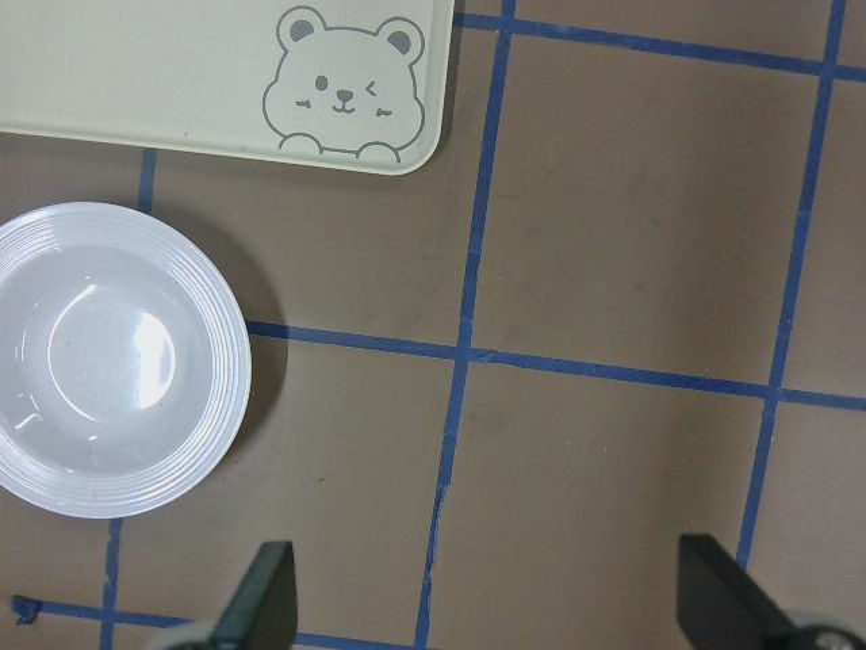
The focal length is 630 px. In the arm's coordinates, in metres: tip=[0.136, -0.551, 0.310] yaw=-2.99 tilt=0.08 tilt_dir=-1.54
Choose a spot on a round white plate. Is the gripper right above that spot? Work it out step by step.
Round white plate: at (125, 341)
Spot straight below the gripper: (449, 389)
Offset right in the image ≈ -0.238 m
Offset up in the image ≈ 0.041 m
Image right, in the arm's axes = (cos(yaw), sin(yaw)) = (cos(-2.99), sin(-2.99)) = (-0.989, -0.151)
Image up, in the arm's axes = (-sin(yaw), cos(yaw)) = (0.151, -0.989)
Move = offset right × image right + offset up × image up = -0.238 × (-0.989, -0.151) + 0.041 × (0.151, -0.989) = (0.242, -0.005) m
Goal = tip + move = (0.136, -0.551) + (0.242, -0.005) = (0.378, -0.556) m
Length of the move = √(0.242² + (-0.005)²) = 0.242 m
Lined up (within 0.02 m)? 0.242 ≥ 0.02, so no
